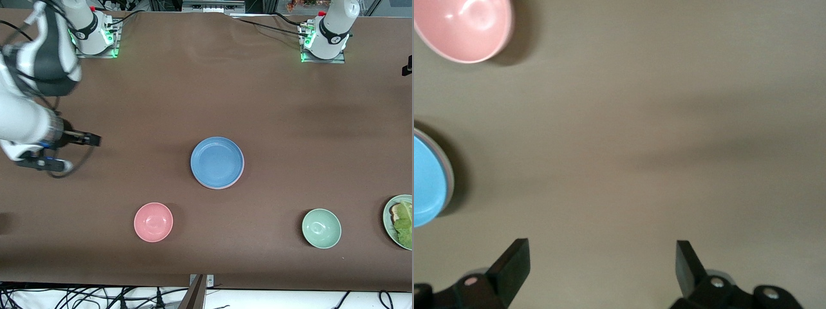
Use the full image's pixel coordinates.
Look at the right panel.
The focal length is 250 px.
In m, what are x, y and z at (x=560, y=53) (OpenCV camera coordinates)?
(-0.097, -0.164, 0.396)

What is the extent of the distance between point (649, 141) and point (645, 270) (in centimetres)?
29.1

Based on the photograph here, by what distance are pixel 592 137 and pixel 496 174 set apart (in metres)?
0.198

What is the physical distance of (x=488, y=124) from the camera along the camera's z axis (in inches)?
17.15

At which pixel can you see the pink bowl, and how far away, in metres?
(462, 26), 0.380 metres

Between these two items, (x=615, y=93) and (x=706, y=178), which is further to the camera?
(x=706, y=178)

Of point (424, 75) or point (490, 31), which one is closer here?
point (490, 31)

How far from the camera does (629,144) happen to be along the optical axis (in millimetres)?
443

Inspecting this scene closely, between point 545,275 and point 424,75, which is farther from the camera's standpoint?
point 545,275

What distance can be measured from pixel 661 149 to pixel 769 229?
0.928 ft

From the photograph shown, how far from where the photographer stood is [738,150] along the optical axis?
1.450ft

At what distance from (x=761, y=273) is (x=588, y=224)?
1.284 ft

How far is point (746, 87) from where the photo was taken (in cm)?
40.8

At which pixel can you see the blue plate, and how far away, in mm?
[427, 183], 453 mm

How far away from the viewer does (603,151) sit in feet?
1.471

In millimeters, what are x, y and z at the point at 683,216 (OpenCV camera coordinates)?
(122, 120, 490)

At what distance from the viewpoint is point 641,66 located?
0.401m

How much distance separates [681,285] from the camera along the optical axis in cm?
13.3

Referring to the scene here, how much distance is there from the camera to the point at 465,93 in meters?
0.419
